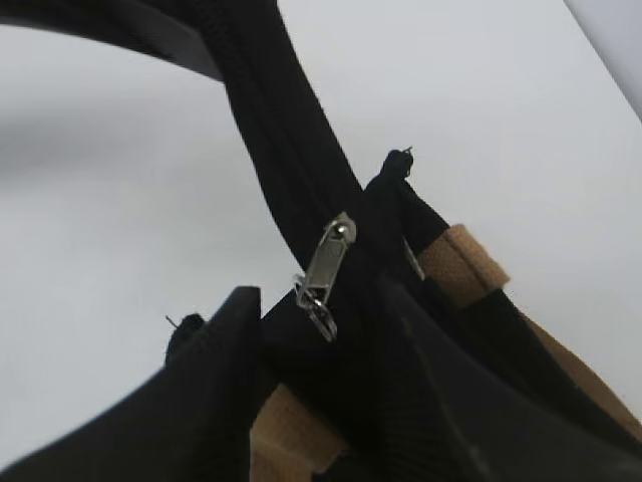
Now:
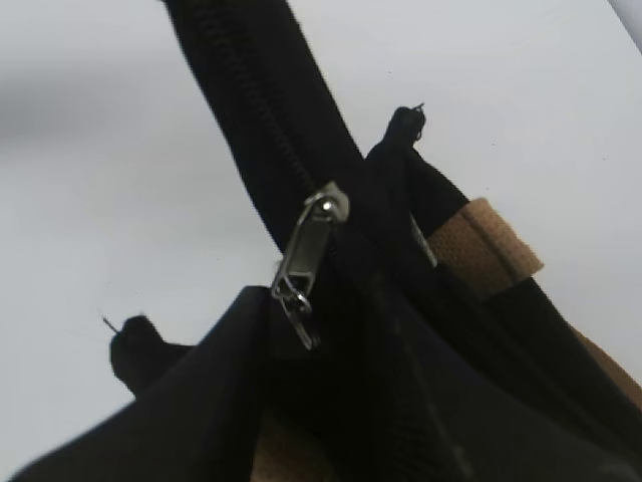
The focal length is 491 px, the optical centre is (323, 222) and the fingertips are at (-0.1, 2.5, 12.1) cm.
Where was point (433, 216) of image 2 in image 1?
[421, 238]
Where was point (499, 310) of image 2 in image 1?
[474, 315]
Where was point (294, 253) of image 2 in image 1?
[315, 269]
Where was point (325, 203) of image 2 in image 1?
[340, 228]
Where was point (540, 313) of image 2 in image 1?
[506, 318]
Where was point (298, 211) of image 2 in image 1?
[319, 235]
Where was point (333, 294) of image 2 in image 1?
[342, 301]
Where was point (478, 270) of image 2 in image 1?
[458, 282]
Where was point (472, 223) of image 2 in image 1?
[452, 244]
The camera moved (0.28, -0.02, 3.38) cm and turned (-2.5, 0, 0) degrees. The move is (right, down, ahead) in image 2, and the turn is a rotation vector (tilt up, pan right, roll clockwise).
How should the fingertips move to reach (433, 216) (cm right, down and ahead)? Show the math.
Match in image 1: (421, 238)
Lens distortion: small
Corrected for the turn = (421, 238) rotated by (2.5, 0, 0) degrees = (421, 217)
Parallax in x = 421 - 433 = -12 px
Pixels from centre = 421 - 323 = 98 px
Depth = (focal length · move right - pixels from centre · move ahead) / parallax = (491 · 0.28 - 98 · 3.38) / (-12) = (137.48 - 331.24) / (-12) = -193.76 / (-12) = 16.1 cm
Right of the camera = (x - centre x) · depth / focal length = (433 - 323) · 16.1 / 491 = 3.6 cm
Down from the camera = (y - centre y) · depth / focal length = (216 - 222) · 16.1 / 491 = -0.2 cm
From the fingertips = (right, down, depth) - fingertips = (3.6, -0.2, 16.1) - (-0.1, 2.5, 12.1) = (3.7, -2.7, 4.0) cm
Between the fingers? no
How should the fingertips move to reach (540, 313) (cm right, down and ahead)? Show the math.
Match in image 1: (506, 318)
Lens distortion: small
Corrected for the turn = (506, 318) rotated by (2.5, 0, 0) degrees = (505, 296)
Parallax in x = 505 - 540 = -35 px
Pixels from centre = 505 - 323 = 182 px
Depth = (focal length · move right - pixels from centre · move ahead) / parallax = (491 · 0.28 - 182 · 3.38) / (-35) = (137.48 - 615.16) / (-35) = -477.68 / (-35) = 13.6 cm
Right of the camera = (x - centre x) · depth / focal length = (540 - 323) · 13.6 / 491 = 6.0 cm
Down from the camera = (y - centre y) · depth / focal length = (313 - 222) · 13.6 / 491 = 2.5 cm
From the fingertips = (right, down, depth) - fingertips = (6.0, 2.5, 13.6) - (-0.1, 2.5, 12.1) = (6.1, 0.0, 1.5) cm
Between the fingers? no
